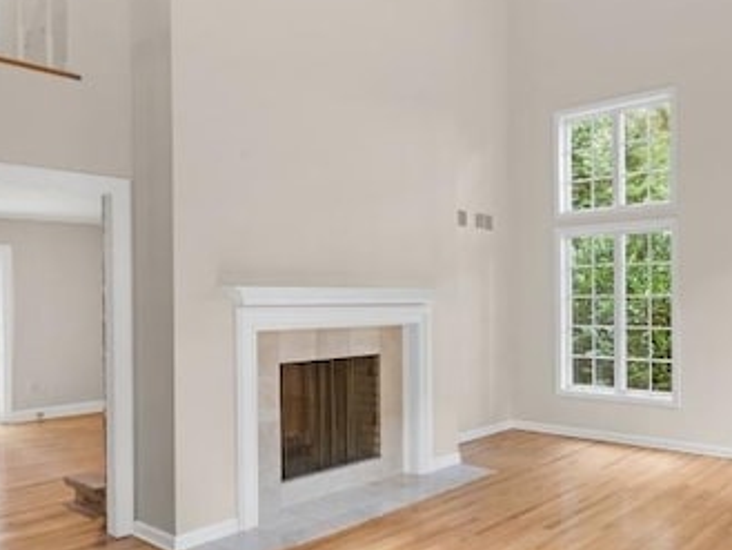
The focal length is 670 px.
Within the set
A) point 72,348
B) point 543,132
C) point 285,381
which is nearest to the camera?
point 285,381

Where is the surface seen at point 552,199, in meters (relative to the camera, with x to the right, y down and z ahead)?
(1.86, -0.75, 6.37)

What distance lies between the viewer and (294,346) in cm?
442

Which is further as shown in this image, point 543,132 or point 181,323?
point 543,132

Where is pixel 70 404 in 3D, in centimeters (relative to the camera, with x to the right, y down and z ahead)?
(-364, 165, 906)

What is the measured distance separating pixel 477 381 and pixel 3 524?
3.84 metres

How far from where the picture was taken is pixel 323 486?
181 inches

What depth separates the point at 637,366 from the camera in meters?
5.76

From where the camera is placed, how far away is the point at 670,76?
551 cm

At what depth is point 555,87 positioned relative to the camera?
6384mm

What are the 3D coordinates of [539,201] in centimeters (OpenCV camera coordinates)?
(175, -73, 648)

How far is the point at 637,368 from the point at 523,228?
1802mm

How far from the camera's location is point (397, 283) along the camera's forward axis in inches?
195

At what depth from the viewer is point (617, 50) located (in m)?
5.91

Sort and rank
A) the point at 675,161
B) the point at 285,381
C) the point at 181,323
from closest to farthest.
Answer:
1. the point at 181,323
2. the point at 285,381
3. the point at 675,161

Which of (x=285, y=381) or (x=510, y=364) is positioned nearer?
(x=285, y=381)

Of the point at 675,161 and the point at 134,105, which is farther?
the point at 675,161

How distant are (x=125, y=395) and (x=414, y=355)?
200cm

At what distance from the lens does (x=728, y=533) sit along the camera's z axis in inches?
138

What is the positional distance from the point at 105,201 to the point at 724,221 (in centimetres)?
454

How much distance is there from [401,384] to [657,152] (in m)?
3.09

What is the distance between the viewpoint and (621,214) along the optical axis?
19.2 feet

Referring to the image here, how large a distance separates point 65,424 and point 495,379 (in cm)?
510
